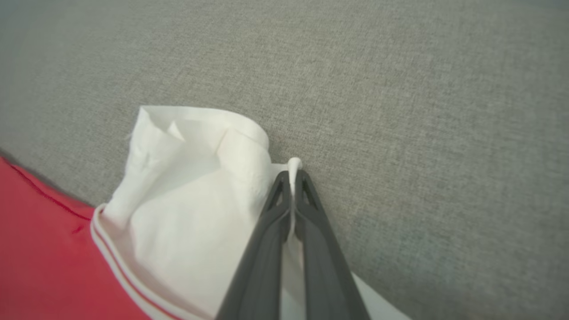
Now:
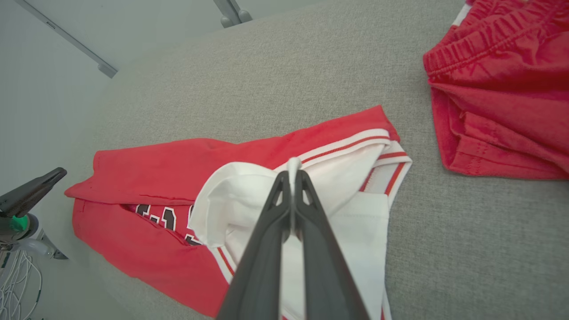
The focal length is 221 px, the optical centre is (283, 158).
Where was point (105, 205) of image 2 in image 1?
out of view
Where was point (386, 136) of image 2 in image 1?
moved
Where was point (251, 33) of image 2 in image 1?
[170, 28]
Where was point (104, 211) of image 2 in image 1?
out of view
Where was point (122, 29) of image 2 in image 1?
out of view
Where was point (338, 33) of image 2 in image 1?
[340, 130]
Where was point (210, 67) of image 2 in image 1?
[76, 88]
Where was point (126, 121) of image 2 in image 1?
out of view
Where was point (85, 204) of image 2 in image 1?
out of view
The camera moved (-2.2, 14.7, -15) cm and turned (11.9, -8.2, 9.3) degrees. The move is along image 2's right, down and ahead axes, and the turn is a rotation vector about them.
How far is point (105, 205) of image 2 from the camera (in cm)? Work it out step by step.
Match in image 1: out of view, so can't triangulate
Depth ≈ 28.1 cm
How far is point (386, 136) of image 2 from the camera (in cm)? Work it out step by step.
Match in image 1: it moved, so can't triangulate
Depth ≈ 14.5 cm
